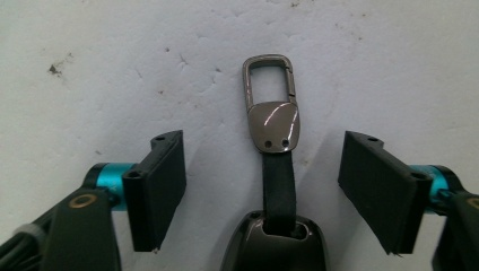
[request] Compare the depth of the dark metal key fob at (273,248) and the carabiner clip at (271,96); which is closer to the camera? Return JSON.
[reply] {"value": "dark metal key fob"}
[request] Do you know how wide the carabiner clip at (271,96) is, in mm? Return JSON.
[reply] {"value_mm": 21}
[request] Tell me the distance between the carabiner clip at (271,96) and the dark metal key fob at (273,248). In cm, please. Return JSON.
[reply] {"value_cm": 6.2}
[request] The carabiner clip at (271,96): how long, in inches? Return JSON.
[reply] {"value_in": 1.7}
